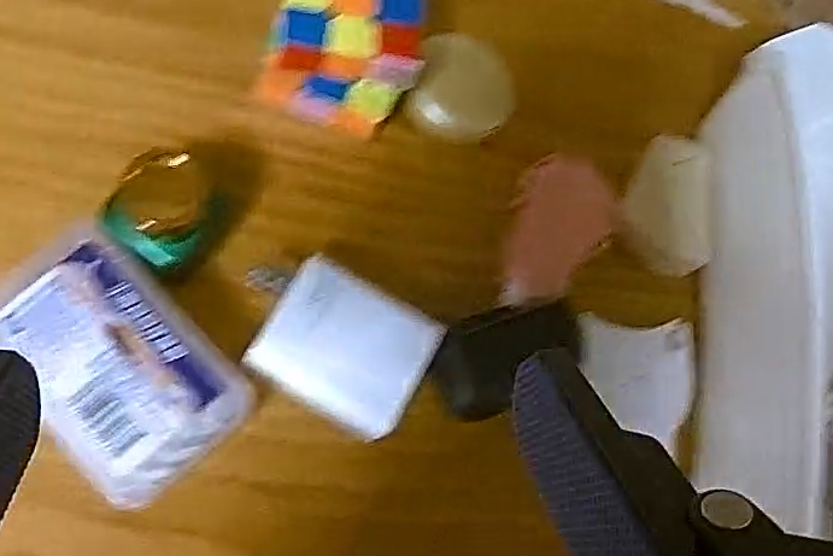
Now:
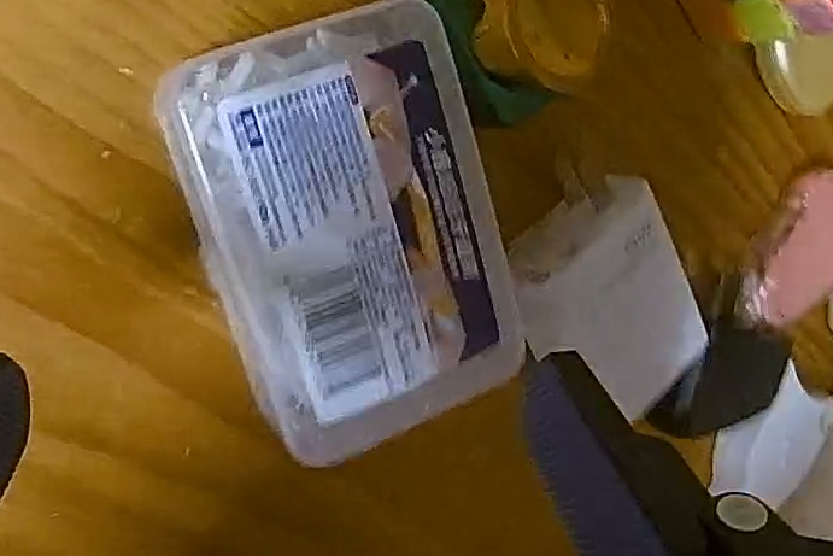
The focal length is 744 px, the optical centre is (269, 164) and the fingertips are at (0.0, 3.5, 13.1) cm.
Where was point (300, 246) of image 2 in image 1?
[62, 376]
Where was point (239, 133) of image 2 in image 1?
[8, 328]
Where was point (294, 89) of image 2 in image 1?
[29, 295]
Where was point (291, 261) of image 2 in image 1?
[60, 386]
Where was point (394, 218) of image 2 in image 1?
[112, 341]
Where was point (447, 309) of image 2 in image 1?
[173, 382]
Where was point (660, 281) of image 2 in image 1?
[356, 312]
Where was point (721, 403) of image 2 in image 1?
[503, 379]
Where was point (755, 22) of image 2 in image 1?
[367, 104]
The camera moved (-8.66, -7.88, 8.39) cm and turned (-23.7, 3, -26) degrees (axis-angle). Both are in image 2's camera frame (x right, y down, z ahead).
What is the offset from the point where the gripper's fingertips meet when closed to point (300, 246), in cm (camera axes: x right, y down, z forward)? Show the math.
Same point in image 1: (62, 376)
Lens distortion: noticeable, but triangulation still works here
Without the rotation = (62, 376) rotated by (23.7, -3, 26) degrees = (18, -49)
Shift in y = -49 - 246 = -295 px
Pixels from centre = -49 - 164 = -213 px
Depth = (focal length × move down - pixels from centre × move ahead) / shift = (744 × (-7.88) - (-213) × 8.39) / (-295) = (-5862.72 - (-1787.07)) / (-295) = -4075.65 / (-295) = 13.8 cm
Right of the camera = (x - centre x) × depth / focal length = (300 - 269) × 13.8 / 744 = 0.6 cm
Down from the camera = (y - centre y) × depth / focal length = (246 - 164) × 13.8 / 744 = 1.5 cm
From the fingertips = (right, down, depth) - fingertips = (0.6, 1.5, 13.8) - (0.0, 3.5, 13.1) = (0.6, -2.0, 0.7) cm
Is that point where the fingertips would close? maybe
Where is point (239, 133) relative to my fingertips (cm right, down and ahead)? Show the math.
Same point in image 1: (8, 328)
Lens distortion: too large to triangulate
Estimated depth ≈ 13.9 cm
Right of the camera = (x - centre x) × depth / focal length = (239 - 269) × 13.9 / 744 = -0.6 cm
Down from the camera = (y - centre y) × depth / focal length = (133 - 164) × 13.9 / 744 = -0.6 cm
From the fingertips = (right, down, depth) - fingertips = (-0.6, -0.6, 13.9) - (0.0, 3.5, 13.1) = (-0.6, -4.1, 0.8) cm
Is that point where the fingertips would close? no
